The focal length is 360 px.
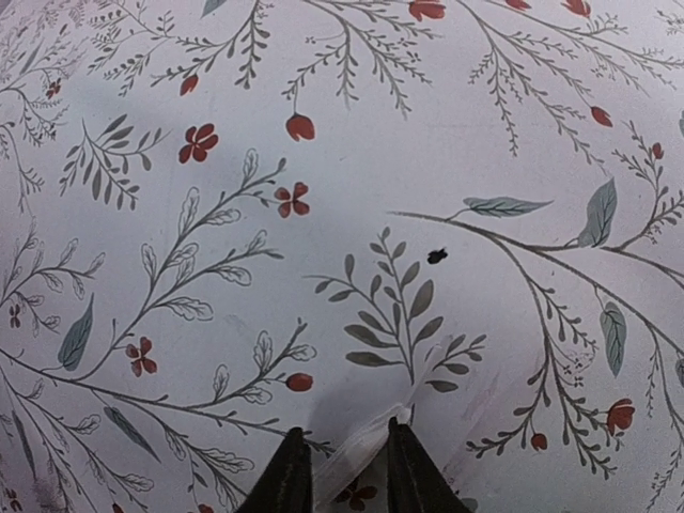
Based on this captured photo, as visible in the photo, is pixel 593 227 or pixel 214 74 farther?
pixel 214 74

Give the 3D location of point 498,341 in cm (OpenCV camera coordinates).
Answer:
(4.5, 2.5, 9.6)

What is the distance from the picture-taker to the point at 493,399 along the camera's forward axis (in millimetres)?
93

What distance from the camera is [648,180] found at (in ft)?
0.32

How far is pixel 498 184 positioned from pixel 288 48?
93 millimetres

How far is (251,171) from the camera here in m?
0.12

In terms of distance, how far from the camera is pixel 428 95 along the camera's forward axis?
11.4 centimetres

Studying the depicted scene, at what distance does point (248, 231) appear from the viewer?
113mm

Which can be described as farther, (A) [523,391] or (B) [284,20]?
(B) [284,20]

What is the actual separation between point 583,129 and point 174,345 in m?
0.16

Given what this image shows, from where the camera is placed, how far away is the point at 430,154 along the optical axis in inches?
4.32

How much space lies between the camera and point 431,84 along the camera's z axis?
0.376 ft

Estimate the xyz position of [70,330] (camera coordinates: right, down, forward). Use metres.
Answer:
(-0.110, 0.031, 0.116)

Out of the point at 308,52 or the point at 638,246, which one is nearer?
the point at 638,246

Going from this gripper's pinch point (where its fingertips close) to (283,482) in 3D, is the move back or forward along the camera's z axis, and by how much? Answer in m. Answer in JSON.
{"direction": "back", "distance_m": 0.026}

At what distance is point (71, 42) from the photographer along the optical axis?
6.13 inches

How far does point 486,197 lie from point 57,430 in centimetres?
18.9

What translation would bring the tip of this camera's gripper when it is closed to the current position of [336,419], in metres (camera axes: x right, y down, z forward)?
(-0.003, -0.005, 0.005)

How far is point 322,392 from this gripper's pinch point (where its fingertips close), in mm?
16

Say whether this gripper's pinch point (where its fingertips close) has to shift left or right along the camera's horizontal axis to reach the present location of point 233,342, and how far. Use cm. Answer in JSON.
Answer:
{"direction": "left", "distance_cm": 3.5}

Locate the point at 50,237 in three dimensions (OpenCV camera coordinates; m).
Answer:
(-0.130, -0.007, 0.126)

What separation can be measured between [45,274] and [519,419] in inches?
7.46

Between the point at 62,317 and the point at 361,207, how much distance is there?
0.13 m

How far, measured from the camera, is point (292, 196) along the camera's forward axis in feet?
0.37

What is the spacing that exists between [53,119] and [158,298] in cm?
12.9
